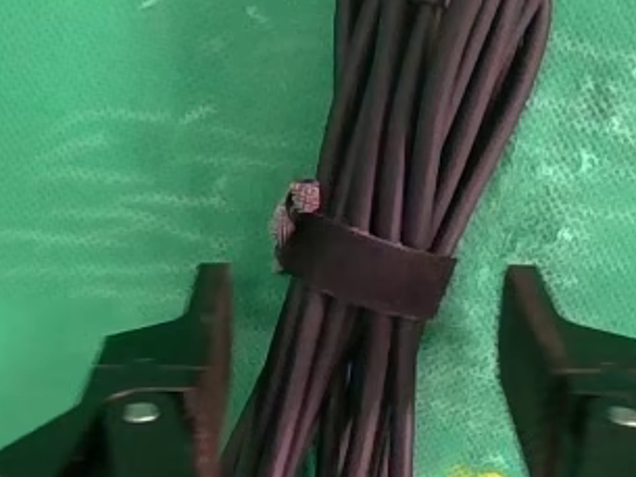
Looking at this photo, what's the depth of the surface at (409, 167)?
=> Maybe 142 mm.
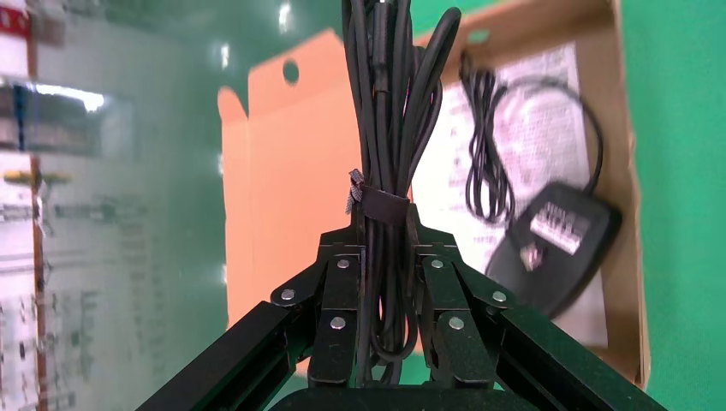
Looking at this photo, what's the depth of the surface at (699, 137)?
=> Maybe 206 mm.
